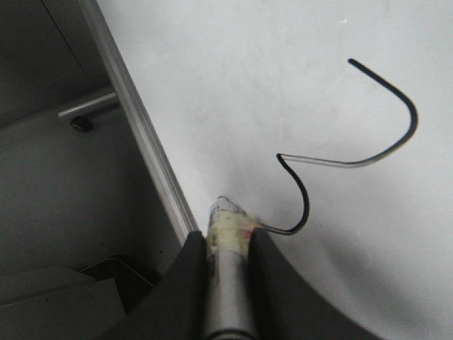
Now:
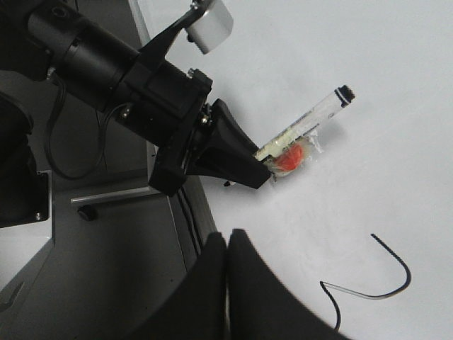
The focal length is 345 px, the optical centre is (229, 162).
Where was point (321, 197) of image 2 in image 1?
[268, 22]
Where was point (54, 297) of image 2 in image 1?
[73, 210]
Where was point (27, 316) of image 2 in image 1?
[53, 231]
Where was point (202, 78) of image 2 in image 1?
moved
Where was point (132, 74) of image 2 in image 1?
moved
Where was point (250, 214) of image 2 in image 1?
[180, 78]
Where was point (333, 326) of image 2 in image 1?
[300, 215]
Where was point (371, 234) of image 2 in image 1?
[347, 62]
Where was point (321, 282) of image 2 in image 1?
[279, 155]
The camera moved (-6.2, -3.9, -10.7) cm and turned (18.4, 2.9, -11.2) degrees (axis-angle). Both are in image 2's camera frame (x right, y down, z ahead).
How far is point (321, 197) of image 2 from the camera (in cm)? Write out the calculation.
Same point in image 1: (268, 22)
Lens distortion: small
With the camera's turn undone = (268, 22) rotated by (-18.4, -2.9, 11.2) degrees = (262, 147)
Disparity in x = 262 - 321 = -59 px
Pixels from centre = 262 - 229 = 33 px
Depth = (focal length × move right - pixels from centre × move ahead) / disparity = (345 × (-6.2) - 33 × (-10.7)) / (-59) = (-2139 - (-353.1)) / (-59) = -1785.9 / (-59) = 30.3 cm
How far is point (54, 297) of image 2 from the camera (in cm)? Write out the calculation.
Same point in image 1: (73, 210)
Lens distortion: small
With the camera's turn undone = (73, 210) rotated by (-18.4, -2.9, 11.2) degrees = (17, 296)
Disparity in x = 17 - 54 = -37 px
Pixels from centre = 17 - 229 = -212 px
Depth = (focal length × move right - pixels from centre × move ahead) / disparity = (345 × (-6.2) - (-212) × (-10.7)) / (-37) = (-2139 - 2268.4) / (-37) = -4407.4 / (-37) = 119.1 cm
